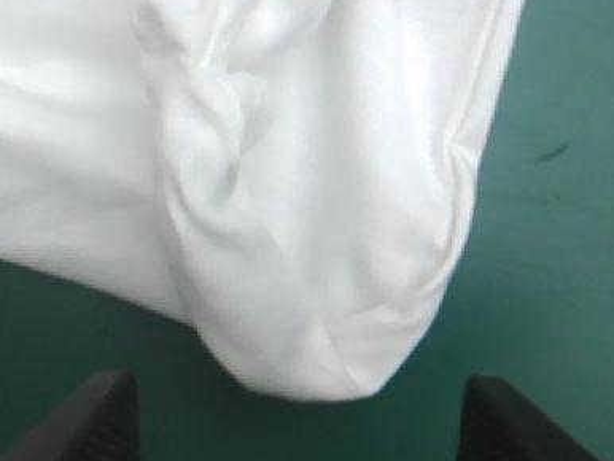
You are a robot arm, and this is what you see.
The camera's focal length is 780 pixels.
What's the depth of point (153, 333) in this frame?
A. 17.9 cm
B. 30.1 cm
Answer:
A
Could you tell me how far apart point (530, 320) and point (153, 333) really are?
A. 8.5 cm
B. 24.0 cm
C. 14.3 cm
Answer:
A
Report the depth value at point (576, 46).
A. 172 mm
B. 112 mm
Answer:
A
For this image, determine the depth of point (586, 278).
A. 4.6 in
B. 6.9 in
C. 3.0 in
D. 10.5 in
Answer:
B
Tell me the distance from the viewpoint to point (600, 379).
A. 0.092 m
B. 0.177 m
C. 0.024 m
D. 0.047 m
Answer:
B
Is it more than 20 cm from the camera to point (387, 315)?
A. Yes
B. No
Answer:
B
